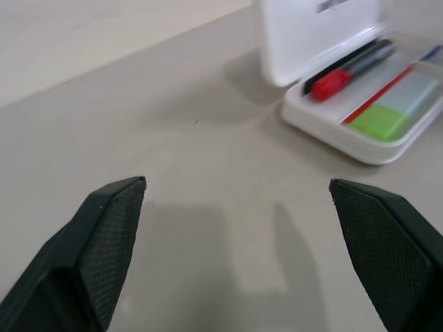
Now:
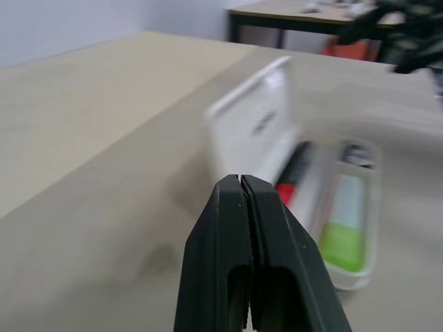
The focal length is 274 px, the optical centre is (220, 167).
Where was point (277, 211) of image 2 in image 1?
on the gripper
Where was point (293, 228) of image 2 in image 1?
on the gripper
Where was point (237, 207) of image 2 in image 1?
on the gripper
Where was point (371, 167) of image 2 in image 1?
out of view
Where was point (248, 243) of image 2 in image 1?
on the gripper
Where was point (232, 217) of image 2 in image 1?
on the gripper
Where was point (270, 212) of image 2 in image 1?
on the gripper
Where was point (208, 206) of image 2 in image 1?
on the gripper
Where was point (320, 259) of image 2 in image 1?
on the gripper
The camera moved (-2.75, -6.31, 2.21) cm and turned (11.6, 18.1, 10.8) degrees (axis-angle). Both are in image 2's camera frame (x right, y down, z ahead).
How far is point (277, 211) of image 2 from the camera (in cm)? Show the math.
In image 1: it moves with the camera, so can't triangulate
Estimated depth ~ 7.0 cm
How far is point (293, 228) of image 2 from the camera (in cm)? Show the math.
In image 1: it moves with the camera, so can't triangulate
Estimated depth ~ 6.7 cm
